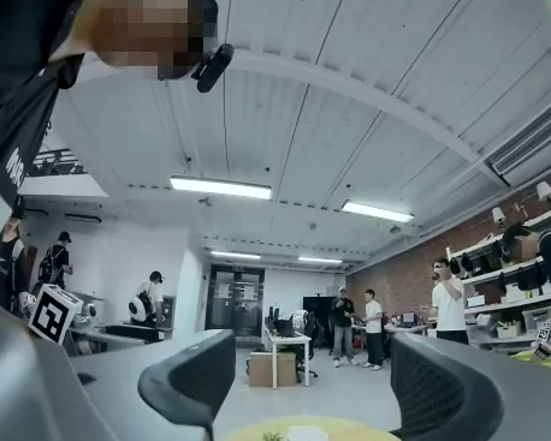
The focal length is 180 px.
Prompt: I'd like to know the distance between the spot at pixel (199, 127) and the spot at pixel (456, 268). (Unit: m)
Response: 3.86 metres

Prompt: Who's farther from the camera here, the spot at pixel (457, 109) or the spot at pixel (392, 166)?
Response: the spot at pixel (392, 166)

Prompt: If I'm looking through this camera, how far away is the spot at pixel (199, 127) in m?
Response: 1.95 metres

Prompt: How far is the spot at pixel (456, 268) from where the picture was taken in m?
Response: 1.78 metres

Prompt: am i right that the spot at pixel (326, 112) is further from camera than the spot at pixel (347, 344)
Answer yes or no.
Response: no

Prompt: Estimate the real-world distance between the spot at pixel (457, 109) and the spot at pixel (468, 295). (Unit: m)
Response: 2.79 metres

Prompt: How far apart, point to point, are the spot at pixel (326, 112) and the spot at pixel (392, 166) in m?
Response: 1.19 metres

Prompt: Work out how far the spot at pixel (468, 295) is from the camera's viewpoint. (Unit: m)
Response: 1.78 metres

